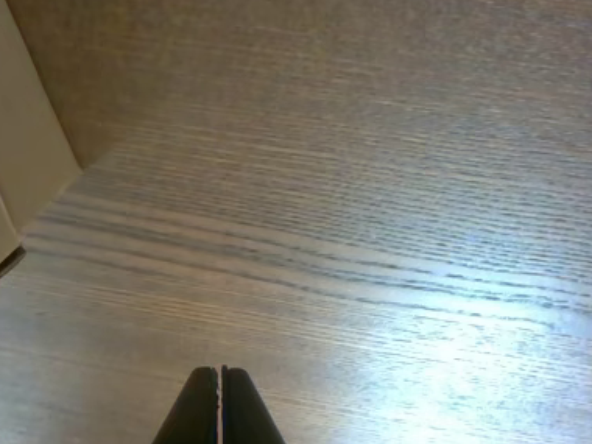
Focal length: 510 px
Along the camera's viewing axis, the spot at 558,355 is 26.1 cm out.
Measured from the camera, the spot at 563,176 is 22.1 cm away.
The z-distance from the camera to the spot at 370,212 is 22.7 cm.
